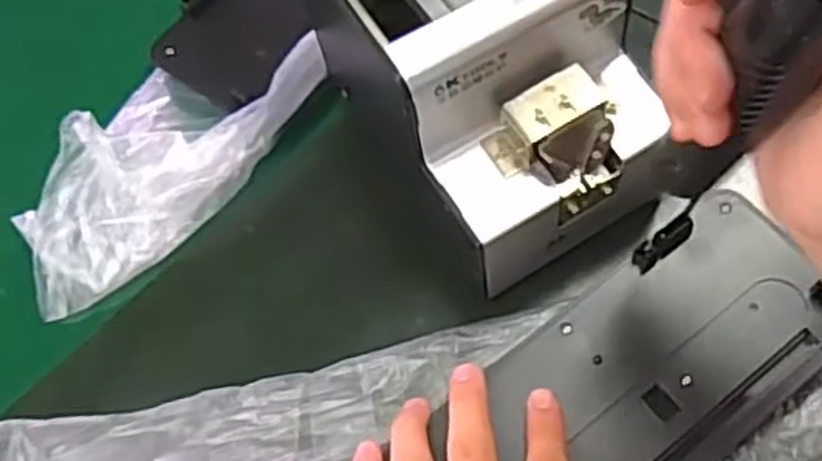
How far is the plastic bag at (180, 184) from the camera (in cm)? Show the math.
Endpoints: (29, 247), (319, 43)
Actual size ≈ 20.6 cm
Size in the image = √((319 - 29)² + (247 - 43)²) = 355 px
Focal length ≈ 900 px
Distance = focal length · actual size / size in the image = 900 · 20.6 / 355 = 52.2 cm
